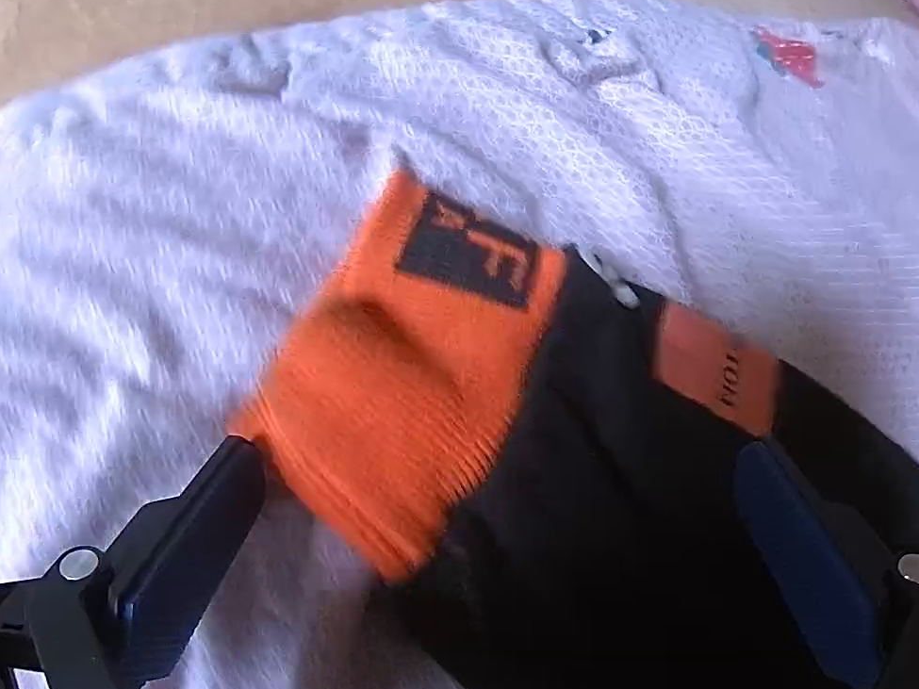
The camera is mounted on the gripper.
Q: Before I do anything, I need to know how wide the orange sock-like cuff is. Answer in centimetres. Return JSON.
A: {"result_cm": 5.2}
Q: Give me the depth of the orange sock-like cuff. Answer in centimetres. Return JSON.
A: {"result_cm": 11.6}
